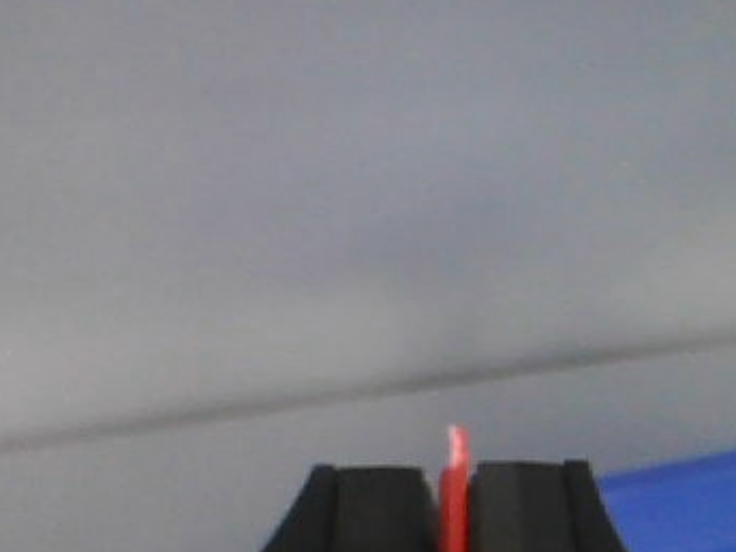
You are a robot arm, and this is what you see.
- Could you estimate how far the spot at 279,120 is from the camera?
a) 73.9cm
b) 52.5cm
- b
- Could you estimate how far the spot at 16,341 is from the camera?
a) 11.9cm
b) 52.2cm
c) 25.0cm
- b
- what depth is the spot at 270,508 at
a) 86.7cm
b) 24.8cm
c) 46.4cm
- c
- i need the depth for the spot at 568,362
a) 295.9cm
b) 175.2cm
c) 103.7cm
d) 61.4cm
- d
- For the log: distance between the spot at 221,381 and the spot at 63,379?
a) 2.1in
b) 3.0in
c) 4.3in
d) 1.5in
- b
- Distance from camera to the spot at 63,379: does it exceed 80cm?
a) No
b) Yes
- a
